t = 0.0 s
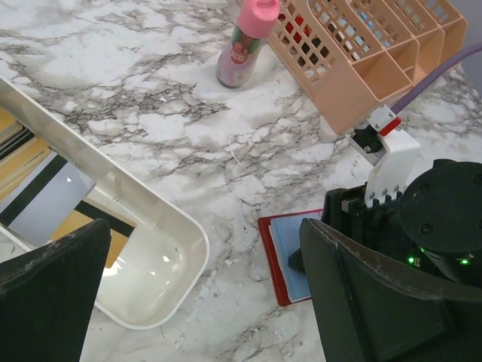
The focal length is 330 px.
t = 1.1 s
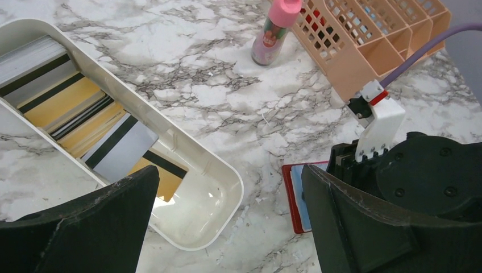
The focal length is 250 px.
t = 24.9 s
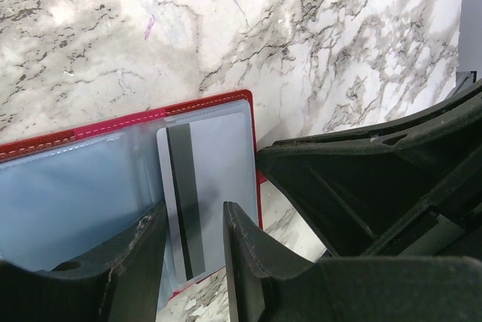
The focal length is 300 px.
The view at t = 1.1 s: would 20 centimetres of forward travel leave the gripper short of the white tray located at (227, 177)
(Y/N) N.
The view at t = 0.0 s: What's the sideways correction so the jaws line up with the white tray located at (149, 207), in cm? Left: 6.6 centimetres.
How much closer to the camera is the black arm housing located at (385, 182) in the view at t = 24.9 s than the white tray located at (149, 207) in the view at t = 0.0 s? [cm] 20.2 centimetres.
